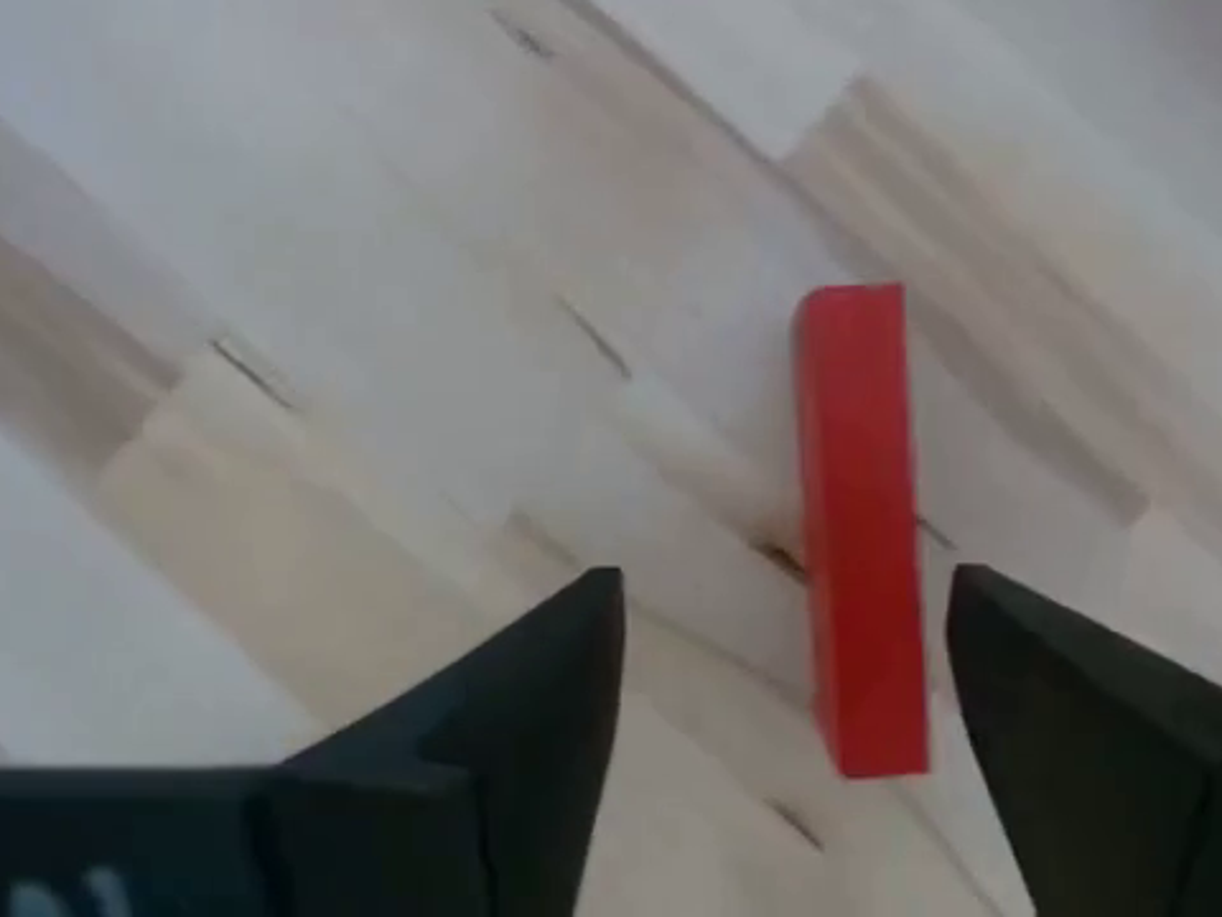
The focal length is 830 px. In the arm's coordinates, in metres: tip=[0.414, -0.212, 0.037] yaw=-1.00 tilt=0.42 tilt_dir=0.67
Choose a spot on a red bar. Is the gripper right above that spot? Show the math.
Red bar: pixel (861, 520)
Going straight down, the gripper lands at: (777, 579)
Offset right in the image ≈ 0.011 m
Offset up in the image ≈ 0.011 m
Image right, in the arm's axes = (cos(yaw), sin(yaw)) = (cos(-1.00), sin(-1.00)) = (0.540, -0.841)
Image up, in the arm's axes = (-sin(yaw), cos(yaw)) = (0.841, 0.540)
Move = offset right × image right + offset up × image up = 0.011 × (0.540, -0.841) + 0.011 × (0.841, 0.540) = (0.015, -0.003) m
New position = tip + move = (0.414, -0.212) + (0.015, -0.003) = (0.429, -0.215) m
Length of the move = √(0.015² + (-0.003)²) = 0.015 m
Lined up (within 0.02 m)? 0.015 < 0.02, so yes
